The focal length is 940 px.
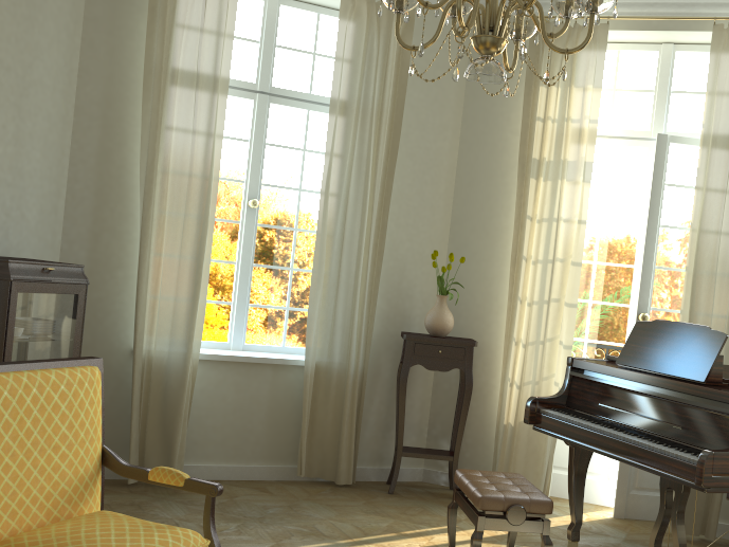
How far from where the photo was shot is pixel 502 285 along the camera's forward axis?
22.4 ft

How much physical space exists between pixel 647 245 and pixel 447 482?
2.26 meters

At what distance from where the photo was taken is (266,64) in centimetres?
674

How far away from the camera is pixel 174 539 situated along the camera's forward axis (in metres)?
3.16

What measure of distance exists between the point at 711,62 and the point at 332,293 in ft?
9.76

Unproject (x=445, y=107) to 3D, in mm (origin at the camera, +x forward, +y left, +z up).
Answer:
(6945, -604, 1226)

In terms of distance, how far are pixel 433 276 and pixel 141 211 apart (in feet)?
7.12

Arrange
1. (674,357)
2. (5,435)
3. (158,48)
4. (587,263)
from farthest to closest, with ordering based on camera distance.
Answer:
1. (587,263)
2. (158,48)
3. (674,357)
4. (5,435)

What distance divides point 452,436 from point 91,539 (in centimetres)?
403

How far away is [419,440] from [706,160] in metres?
2.86

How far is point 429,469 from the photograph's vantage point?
6.98 meters

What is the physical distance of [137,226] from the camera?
244 inches

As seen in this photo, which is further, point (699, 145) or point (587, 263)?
point (587, 263)

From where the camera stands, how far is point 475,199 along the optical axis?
6926mm

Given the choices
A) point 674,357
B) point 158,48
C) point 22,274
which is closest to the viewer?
point 674,357

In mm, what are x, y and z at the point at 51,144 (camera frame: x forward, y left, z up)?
(5874, 1900, 783)

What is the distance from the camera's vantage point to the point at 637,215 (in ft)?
22.2

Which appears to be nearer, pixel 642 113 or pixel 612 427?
pixel 612 427

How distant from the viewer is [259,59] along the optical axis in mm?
6739

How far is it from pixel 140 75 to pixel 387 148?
5.62 ft

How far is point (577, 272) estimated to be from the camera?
21.1 feet

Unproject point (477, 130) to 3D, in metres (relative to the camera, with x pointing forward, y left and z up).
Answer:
(6.94, -0.84, 1.06)

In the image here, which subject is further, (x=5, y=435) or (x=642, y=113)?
(x=642, y=113)
